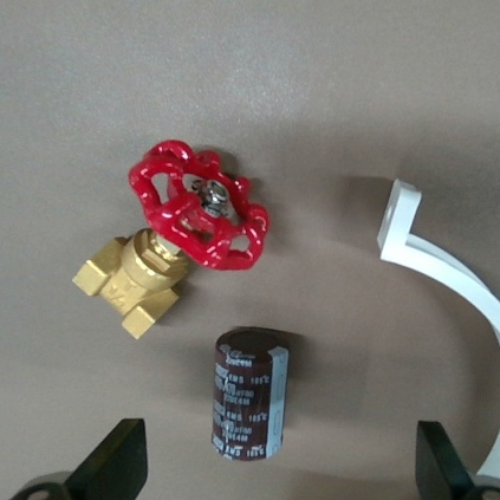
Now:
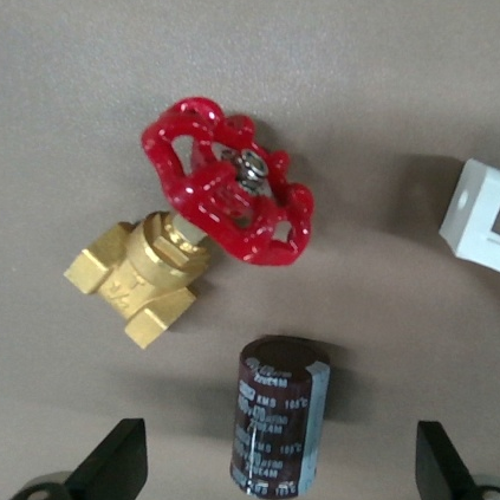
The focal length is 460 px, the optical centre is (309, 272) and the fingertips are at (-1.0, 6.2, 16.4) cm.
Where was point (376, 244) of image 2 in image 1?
[326, 249]
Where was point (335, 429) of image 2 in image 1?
[297, 401]
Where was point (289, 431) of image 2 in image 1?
[256, 403]
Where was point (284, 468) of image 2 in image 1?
[253, 434]
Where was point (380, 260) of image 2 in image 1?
[329, 262]
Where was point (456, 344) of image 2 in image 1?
[397, 330]
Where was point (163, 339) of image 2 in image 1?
[153, 331]
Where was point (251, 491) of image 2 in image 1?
[227, 453]
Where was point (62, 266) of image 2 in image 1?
[70, 273]
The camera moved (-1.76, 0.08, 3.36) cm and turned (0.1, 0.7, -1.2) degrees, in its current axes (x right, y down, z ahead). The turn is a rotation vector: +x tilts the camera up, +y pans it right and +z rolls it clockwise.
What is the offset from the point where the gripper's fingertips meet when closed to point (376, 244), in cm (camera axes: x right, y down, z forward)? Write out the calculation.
In image 1: (326, 249)
Lens distortion: small
With the camera's turn undone = (326, 249) rotated by (-0.1, -0.7, 1.2) degrees = (321, 250)
Disparity in x = 321 - 376 = -55 px
Pixels from centre = 321 - 309 = 12 px
Depth = (focal length · move right - pixels from centre · move ahead) / disparity = (460 · (-1.76) - 12 · 3.36) / (-55) = (-809.6 - 40.32) / (-55) = -849.92 / (-55) = 15.5 cm
Right of the camera = (x - centre x) · depth / focal length = (376 - 309) · 15.5 / 460 = 2.3 cm
Down from the camera = (y - centre y) · depth / focal length = (244 - 272) · 15.5 / 460 = -0.9 cm
Offset = (right, down, depth) - fingertips = (2.3, -0.9, 15.5) - (-1.0, 6.2, 16.4) = (3.3, -7.1, -0.9) cm
Would closing now pinch that exact spot? no
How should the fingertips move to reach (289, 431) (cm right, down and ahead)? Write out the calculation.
In image 1: (256, 403)
Lens distortion: small
With the camera's turn undone = (256, 403) rotated by (-0.1, -0.7, 1.2) degrees = (248, 403)
Disparity in x = 248 - 289 = -41 px
Pixels from centre = 248 - 309 = -61 px
Depth = (focal length · move right - pixels from centre · move ahead) / disparity = (460 · (-1.76) - (-61) · 3.36) / (-41) = (-809.6 - (-204.96)) / (-41) = -604.64 / (-41) = 14.7 cm
Right of the camera = (x - centre x) · depth / focal length = (289 - 309) · 14.7 / 460 = -0.6 cm
Down from the camera = (y - centre y) · depth / focal length = (431 - 272) · 14.7 / 460 = 5.1 cm
Offset = (right, down, depth) - fingertips = (-0.6, 5.1, 14.7) - (-1.0, 6.2, 16.4) = (0.4, -1.1, -1.7) cm
Would closing now pinch that exact spot? maybe
